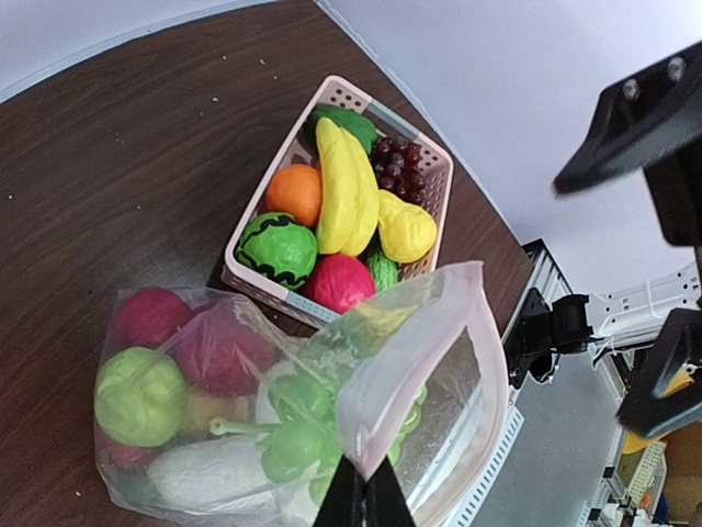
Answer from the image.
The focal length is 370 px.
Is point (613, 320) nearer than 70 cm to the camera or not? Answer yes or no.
Yes
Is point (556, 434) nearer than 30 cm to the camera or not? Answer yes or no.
No
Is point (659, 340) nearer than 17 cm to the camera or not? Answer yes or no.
Yes
